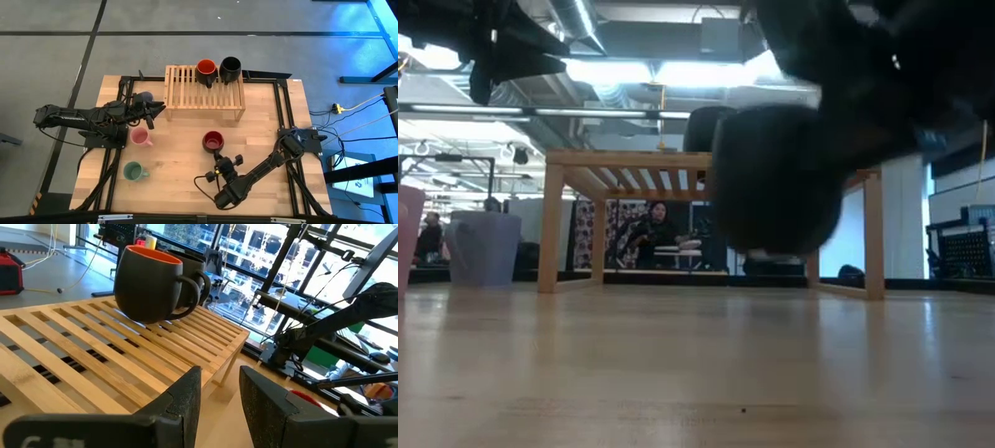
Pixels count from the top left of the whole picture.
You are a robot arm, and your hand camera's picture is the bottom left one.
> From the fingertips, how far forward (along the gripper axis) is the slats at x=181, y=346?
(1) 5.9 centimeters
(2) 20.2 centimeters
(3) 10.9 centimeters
2
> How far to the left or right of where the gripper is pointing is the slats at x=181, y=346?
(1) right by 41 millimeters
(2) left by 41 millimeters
2
